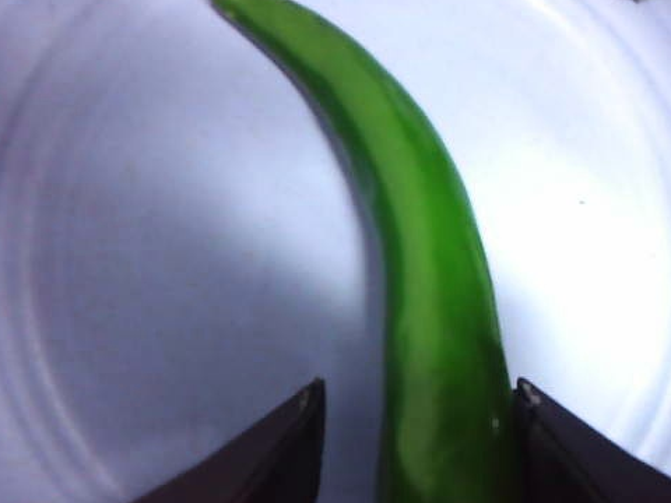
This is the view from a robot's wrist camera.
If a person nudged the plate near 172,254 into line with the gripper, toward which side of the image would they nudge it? right
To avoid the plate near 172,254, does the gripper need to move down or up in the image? down
